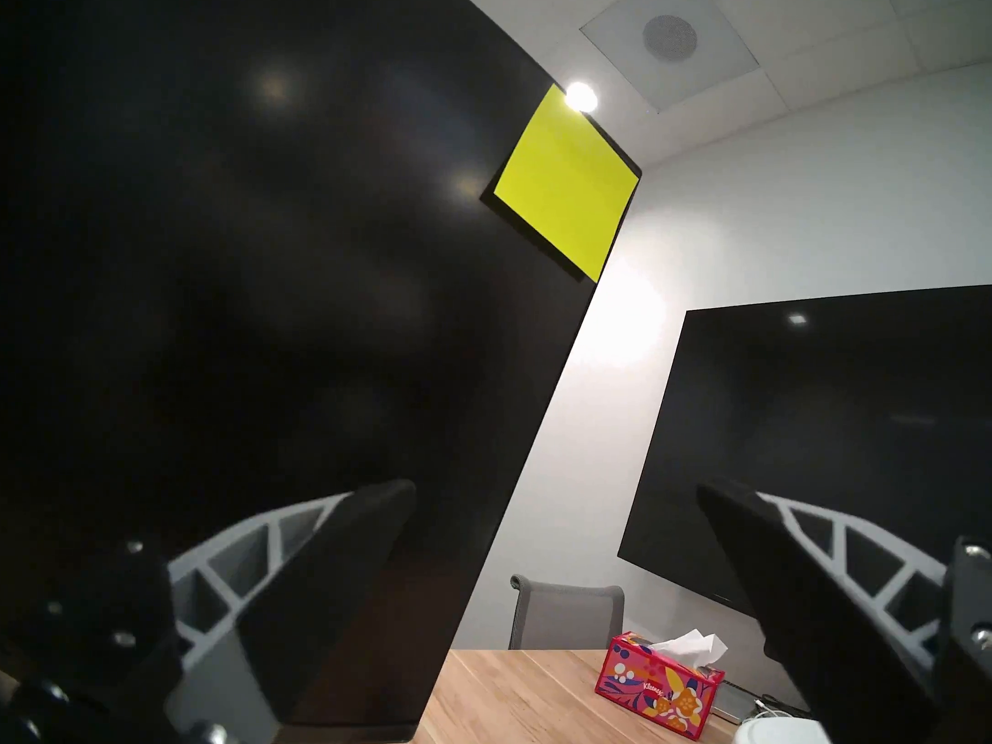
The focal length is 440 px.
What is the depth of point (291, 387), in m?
0.162
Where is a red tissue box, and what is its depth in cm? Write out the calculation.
Location: (673, 694)
Endpoints: (604, 661), (711, 706)
Size in pixels = √((711 - 604)² + (706 - 661)²) = 116 px
Real size ≈ 22.3 cm
Depth = focal length × real size / size in pixels = 440 × 22.3 / 116 = 84.6 cm
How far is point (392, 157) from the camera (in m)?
0.172
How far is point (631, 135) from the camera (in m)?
2.472
